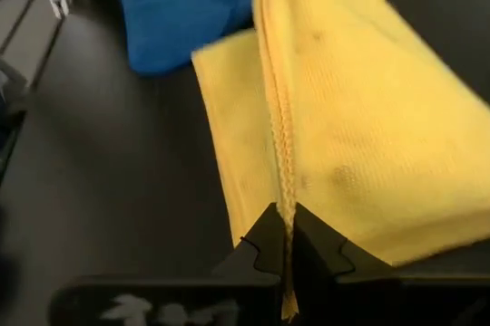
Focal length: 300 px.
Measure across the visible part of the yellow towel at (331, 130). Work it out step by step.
True size: about 12.9 cm
Opposite edges: (217, 156), (479, 98)
Size in the image = sqrt((479 - 217)^2 + (156 - 98)^2) = 268 px
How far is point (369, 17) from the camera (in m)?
0.17
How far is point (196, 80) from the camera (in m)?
0.21
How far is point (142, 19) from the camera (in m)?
0.25
